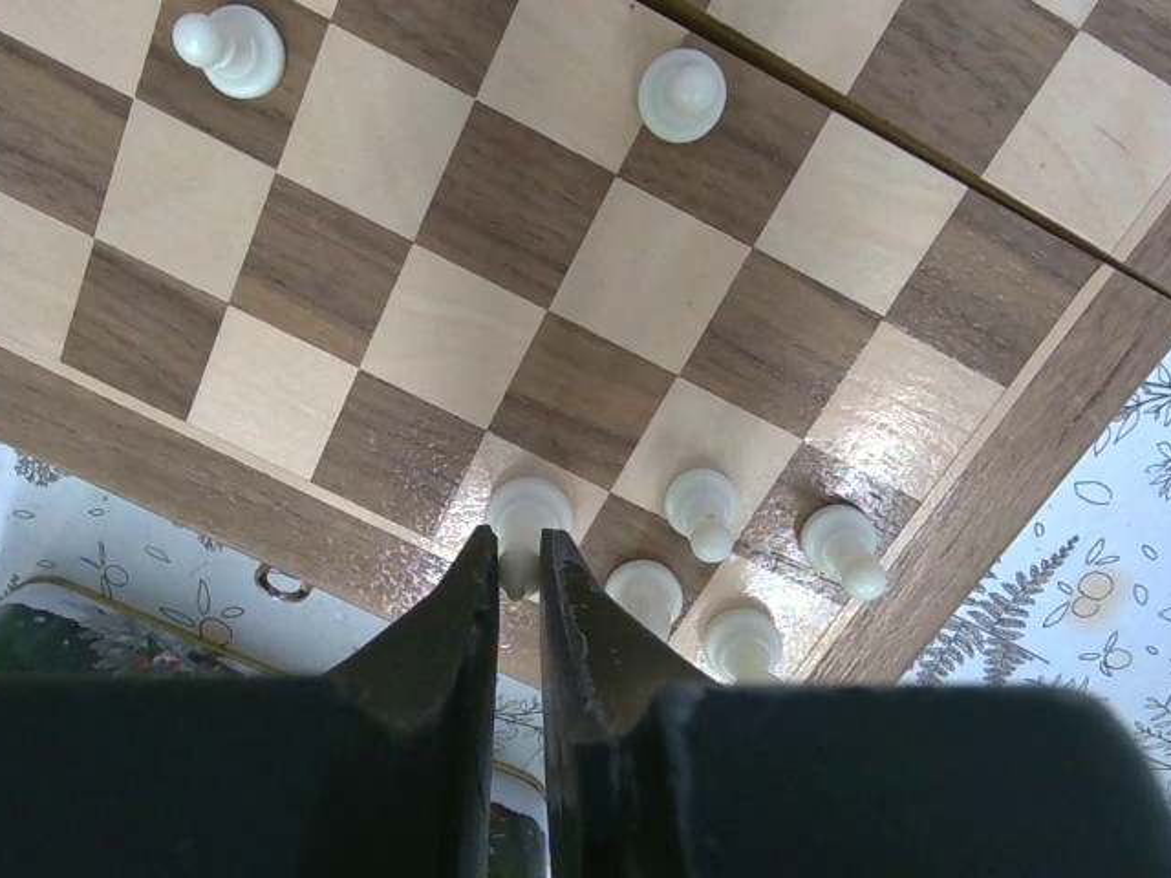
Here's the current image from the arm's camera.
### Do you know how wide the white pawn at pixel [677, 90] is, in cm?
1.5 cm

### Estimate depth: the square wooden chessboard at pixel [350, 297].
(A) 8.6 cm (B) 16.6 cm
(B) 16.6 cm

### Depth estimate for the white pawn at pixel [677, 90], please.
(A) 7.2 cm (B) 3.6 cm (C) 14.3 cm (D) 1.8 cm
(C) 14.3 cm

